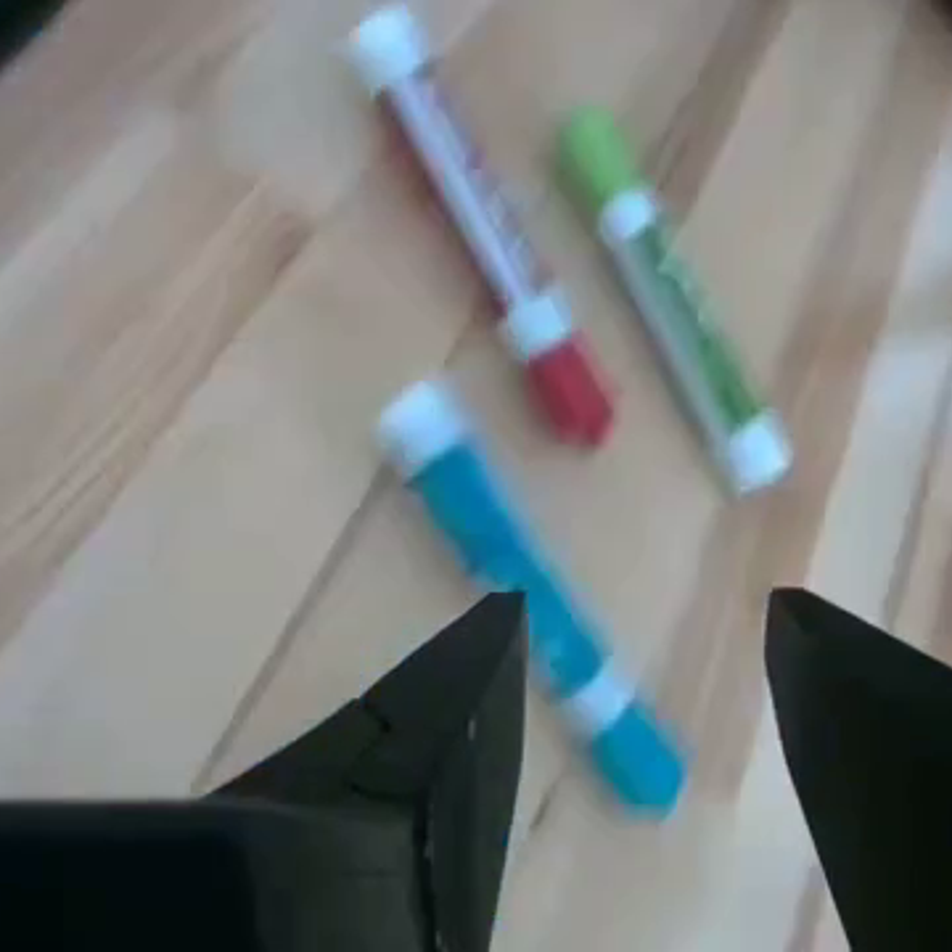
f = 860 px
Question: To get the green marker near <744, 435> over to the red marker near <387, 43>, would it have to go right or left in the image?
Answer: Left.

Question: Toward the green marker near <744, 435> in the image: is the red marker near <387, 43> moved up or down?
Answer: Down.

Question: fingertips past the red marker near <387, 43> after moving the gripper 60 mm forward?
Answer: No.

